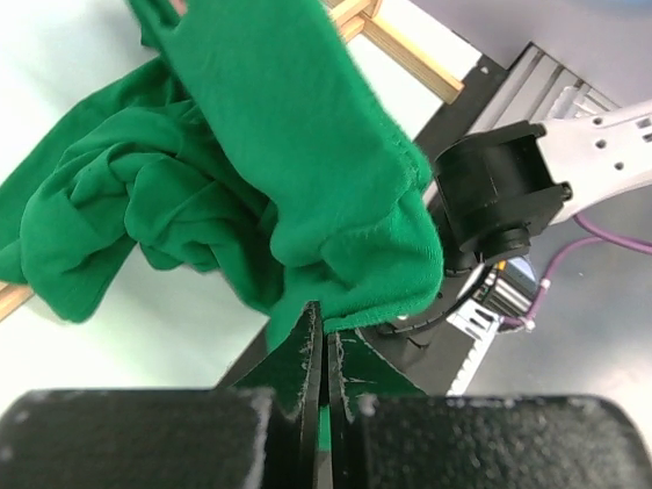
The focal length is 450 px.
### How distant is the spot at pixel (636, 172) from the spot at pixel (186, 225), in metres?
0.304 m

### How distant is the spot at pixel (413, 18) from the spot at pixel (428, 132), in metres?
0.161 m

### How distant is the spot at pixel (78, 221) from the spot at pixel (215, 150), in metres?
0.109 m

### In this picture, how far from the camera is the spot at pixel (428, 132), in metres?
0.493 m

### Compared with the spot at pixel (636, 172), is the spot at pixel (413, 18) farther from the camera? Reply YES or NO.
YES

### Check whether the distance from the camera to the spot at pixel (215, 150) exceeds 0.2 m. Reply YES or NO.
YES

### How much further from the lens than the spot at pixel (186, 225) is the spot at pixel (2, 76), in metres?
0.098 m

